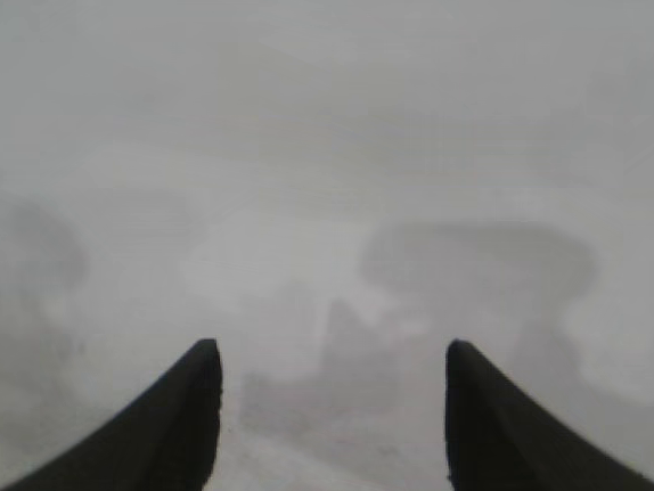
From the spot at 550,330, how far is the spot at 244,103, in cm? Just about 15.9 cm.
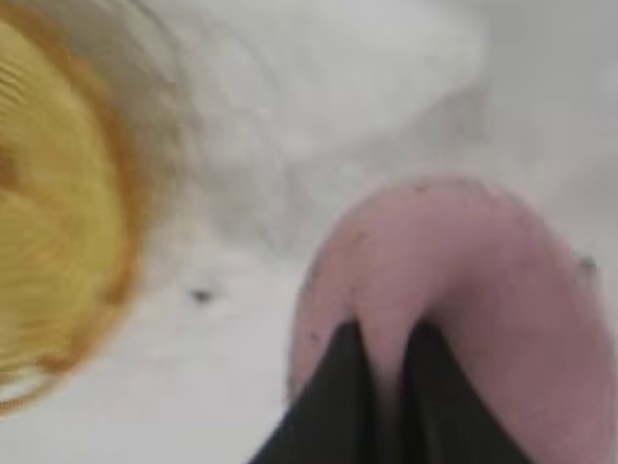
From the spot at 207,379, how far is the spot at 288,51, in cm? Just about 9.4 cm.
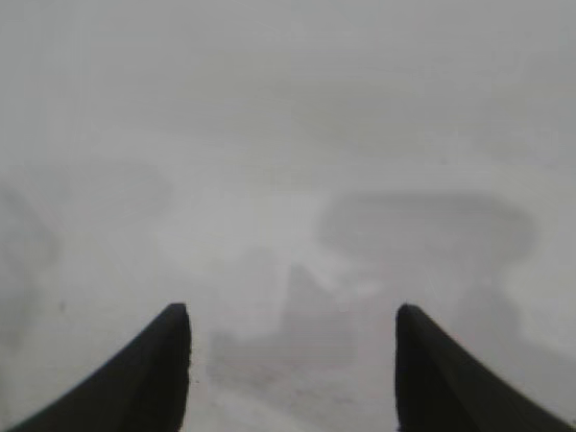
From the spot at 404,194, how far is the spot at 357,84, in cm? Just about 5.5 cm.
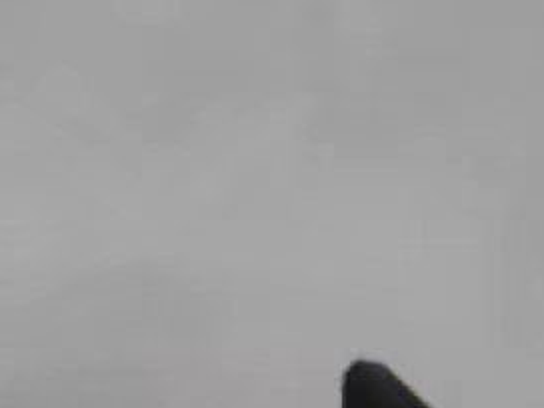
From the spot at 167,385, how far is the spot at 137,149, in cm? Just about 11.5 cm.
